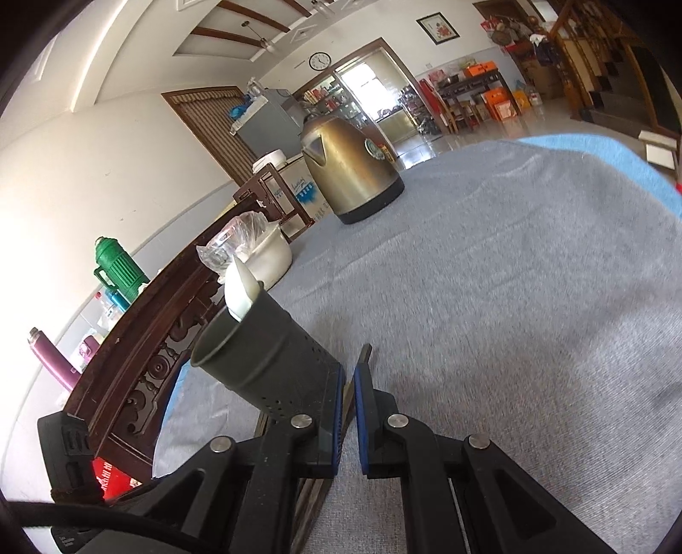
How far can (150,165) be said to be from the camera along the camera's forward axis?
4.882 feet

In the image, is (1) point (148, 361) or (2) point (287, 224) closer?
(1) point (148, 361)

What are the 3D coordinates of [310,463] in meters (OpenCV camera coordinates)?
(-0.010, 0.047, 0.065)

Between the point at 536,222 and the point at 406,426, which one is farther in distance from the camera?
the point at 536,222

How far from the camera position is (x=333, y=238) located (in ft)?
1.666

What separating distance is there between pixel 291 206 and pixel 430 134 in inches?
144.33

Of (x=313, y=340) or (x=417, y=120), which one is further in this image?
(x=417, y=120)

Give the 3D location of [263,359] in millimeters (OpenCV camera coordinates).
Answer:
(-52, 38, 160)

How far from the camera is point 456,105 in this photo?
9.177 ft

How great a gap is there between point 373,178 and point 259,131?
111.06 inches

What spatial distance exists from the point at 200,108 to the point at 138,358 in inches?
122.69

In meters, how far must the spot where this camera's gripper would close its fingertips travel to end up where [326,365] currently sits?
0.070

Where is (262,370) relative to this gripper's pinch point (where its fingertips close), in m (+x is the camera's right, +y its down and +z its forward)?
(-0.054, 0.008, 0.030)

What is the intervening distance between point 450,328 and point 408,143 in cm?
475.6

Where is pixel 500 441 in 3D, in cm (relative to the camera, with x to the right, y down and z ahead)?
(8.0, 7.3, 10.4)

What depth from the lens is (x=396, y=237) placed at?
1.116 ft

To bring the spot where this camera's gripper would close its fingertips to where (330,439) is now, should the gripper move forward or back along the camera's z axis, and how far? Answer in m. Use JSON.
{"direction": "back", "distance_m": 0.055}

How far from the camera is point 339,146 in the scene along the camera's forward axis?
41.2cm

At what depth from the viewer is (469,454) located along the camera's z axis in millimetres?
61

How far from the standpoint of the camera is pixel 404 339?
204 mm

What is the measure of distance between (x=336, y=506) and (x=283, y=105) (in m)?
3.285

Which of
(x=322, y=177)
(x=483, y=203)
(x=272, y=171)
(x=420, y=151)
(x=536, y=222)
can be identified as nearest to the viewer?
(x=536, y=222)

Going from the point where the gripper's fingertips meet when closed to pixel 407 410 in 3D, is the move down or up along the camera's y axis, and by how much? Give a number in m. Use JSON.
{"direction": "down", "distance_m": 0.034}

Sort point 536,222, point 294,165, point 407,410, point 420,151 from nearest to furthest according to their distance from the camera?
point 407,410 → point 536,222 → point 294,165 → point 420,151

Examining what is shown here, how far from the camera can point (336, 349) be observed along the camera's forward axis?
0.248 meters

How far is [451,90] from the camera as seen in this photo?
255.5cm

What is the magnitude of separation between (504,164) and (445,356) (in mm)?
329
